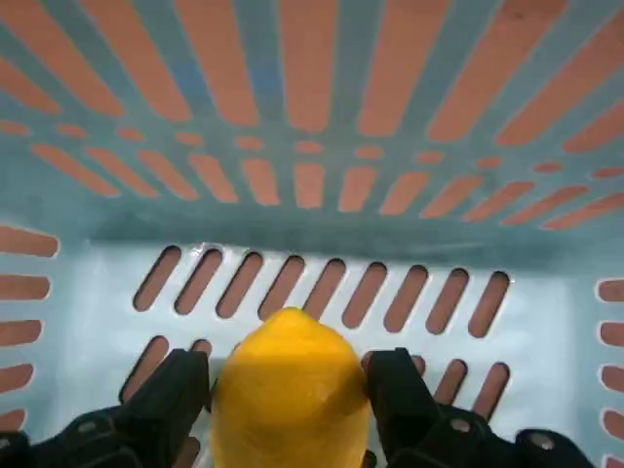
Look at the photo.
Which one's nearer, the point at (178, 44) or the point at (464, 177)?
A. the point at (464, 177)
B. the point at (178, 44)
B.
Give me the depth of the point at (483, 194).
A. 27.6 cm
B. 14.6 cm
B.
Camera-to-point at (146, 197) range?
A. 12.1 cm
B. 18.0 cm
B.
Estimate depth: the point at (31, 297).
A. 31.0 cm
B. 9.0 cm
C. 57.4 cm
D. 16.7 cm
D.
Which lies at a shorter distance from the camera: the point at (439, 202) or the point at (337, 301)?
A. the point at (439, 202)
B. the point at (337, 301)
A.
